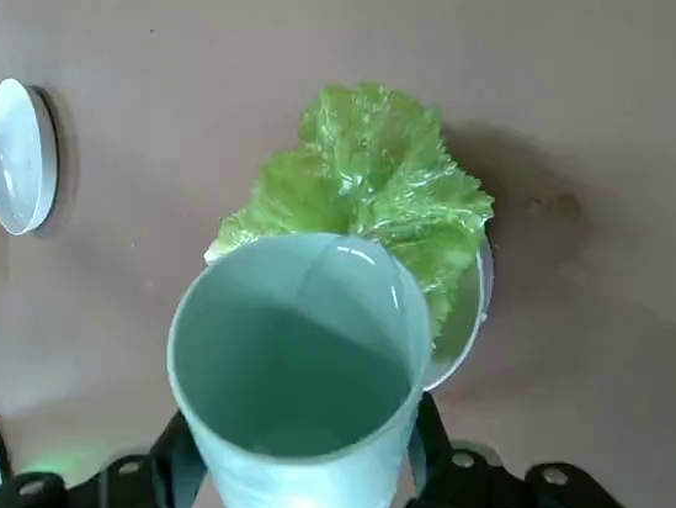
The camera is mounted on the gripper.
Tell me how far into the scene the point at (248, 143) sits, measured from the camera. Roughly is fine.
It's roughly 13 inches from the lens.
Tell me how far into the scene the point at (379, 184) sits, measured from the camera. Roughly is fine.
It's roughly 8 inches from the lens.
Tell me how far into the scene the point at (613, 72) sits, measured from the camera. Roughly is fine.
It's roughly 8 inches from the lens.
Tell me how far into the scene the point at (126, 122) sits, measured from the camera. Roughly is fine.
It's roughly 17 inches from the lens.
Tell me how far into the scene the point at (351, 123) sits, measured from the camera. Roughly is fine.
It's roughly 8 inches from the lens.
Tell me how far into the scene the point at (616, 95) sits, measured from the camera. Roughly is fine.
It's roughly 8 inches from the lens.
